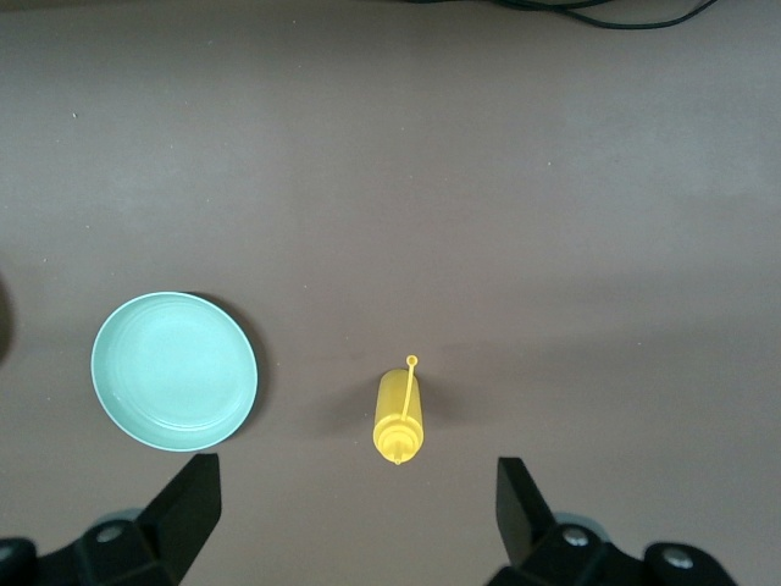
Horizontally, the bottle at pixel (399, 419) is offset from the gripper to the right.
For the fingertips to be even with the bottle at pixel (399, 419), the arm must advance 27 centimeters.
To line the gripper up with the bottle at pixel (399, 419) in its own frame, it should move 2 centimeters right and 9 centimeters down.
